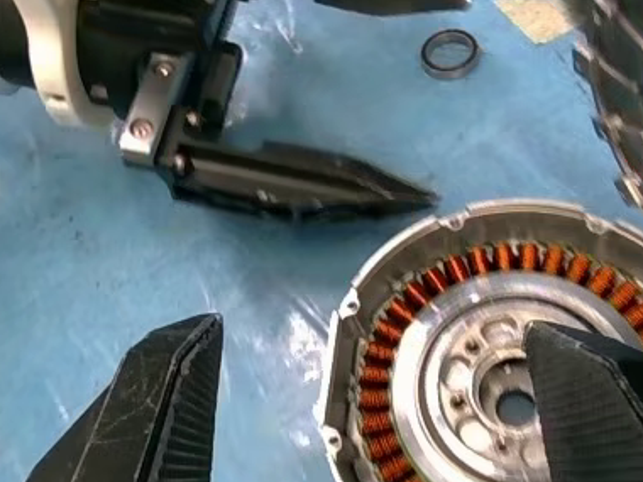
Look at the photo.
> What is the depth value of the point at (x=88, y=230)?
(A) 12.2 cm (B) 8.6 cm (C) 17.2 cm (D) 24.4 cm
D
> Which sits further from the lens, the point at (x=70, y=379) or the point at (x=158, y=384)?
(A) the point at (x=158, y=384) (B) the point at (x=70, y=379)
B
> Compute the norm of the vector from the point at (x=88, y=230) to the point at (x=153, y=393).
(A) 10.4 cm (B) 58.4 cm (C) 18.5 cm (D) 32.8 cm
C
> Looking at this photo, what's the depth of the point at (x=293, y=200)?
(A) 18.0 cm (B) 11.0 cm
A
